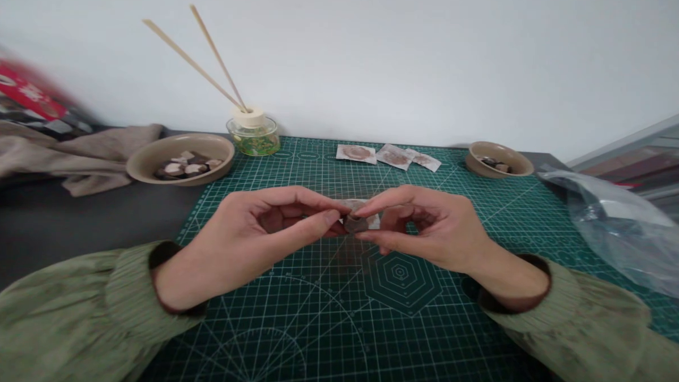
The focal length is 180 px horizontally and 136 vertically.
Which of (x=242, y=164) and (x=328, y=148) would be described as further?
(x=328, y=148)

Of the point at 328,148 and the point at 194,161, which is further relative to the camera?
the point at 328,148

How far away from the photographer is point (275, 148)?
291 millimetres

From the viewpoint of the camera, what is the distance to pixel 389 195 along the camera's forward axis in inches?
5.64

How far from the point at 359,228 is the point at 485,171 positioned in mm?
304

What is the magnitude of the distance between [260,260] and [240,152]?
253 millimetres

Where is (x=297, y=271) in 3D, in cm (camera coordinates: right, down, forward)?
(-4.5, 11.4, 19.0)

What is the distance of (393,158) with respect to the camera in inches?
12.95

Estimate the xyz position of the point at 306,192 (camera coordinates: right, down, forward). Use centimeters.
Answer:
(-2.8, 0.1, 14.8)

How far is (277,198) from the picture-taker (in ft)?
0.460

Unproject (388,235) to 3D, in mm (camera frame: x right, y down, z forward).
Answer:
(41, 50, 149)

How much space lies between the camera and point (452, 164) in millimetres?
349

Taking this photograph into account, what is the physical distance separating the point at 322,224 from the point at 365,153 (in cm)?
24.0

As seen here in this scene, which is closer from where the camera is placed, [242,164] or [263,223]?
[263,223]

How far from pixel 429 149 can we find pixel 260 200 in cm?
36.8

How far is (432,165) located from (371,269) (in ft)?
0.866

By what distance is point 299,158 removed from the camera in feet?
0.983

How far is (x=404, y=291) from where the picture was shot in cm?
19.1

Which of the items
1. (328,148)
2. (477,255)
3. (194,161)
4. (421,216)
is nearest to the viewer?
(477,255)

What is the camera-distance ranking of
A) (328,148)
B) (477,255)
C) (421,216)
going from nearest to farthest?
(477,255) → (421,216) → (328,148)

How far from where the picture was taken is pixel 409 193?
0.466ft

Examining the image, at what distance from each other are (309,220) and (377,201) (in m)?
0.058

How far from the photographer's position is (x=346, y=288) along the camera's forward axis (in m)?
0.186
